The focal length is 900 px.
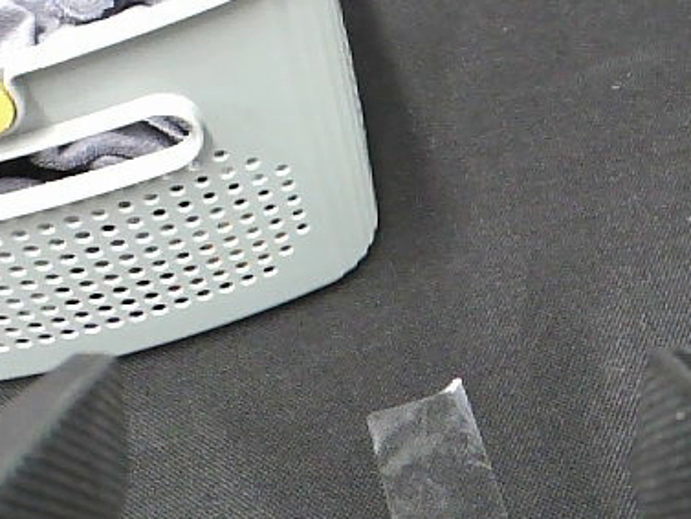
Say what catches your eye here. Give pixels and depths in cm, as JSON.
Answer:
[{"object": "grey perforated basket", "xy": [165, 237], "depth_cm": 36.4}]

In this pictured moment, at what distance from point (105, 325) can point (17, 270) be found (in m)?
0.055

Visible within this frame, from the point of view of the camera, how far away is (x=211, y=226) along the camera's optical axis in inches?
14.48

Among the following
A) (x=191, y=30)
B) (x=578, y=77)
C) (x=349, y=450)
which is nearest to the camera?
(x=191, y=30)

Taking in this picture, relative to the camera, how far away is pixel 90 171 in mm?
336

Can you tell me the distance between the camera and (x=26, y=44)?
16.61 inches

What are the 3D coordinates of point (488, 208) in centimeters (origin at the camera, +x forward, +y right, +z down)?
(44.6, 7.1, -2.5)

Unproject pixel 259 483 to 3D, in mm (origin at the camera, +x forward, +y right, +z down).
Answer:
(386, -35, 91)

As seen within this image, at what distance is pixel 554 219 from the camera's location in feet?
1.430

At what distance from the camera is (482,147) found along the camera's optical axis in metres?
0.470

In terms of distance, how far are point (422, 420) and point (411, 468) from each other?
0.069ft

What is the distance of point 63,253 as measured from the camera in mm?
356

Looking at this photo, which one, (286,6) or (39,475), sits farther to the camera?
(286,6)

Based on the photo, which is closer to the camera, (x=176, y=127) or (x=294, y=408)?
(x=176, y=127)

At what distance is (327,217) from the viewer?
0.392m

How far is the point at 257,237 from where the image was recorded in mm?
383

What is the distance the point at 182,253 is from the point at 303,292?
73 mm

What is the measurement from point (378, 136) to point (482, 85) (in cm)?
6.7
